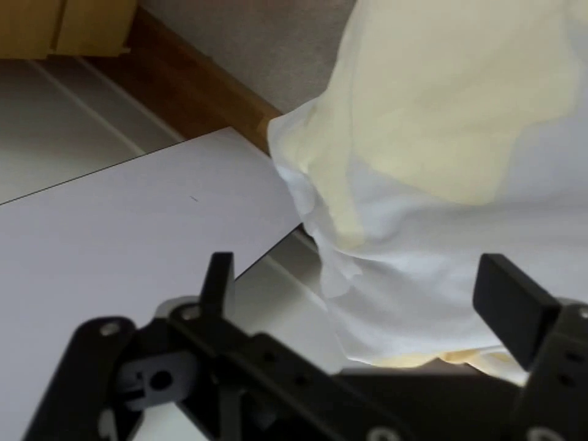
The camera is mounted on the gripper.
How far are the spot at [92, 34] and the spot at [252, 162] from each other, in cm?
49.9 cm
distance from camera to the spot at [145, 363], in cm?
10.7 cm
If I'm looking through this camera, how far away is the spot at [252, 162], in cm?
114.9 cm
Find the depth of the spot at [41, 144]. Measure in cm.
93.5 cm
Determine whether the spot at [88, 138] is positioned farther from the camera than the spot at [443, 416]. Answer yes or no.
yes
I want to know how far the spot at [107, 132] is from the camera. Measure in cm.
109.8 cm
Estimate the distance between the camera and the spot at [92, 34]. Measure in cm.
108.1 cm
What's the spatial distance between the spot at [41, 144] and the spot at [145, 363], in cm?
98.9 cm
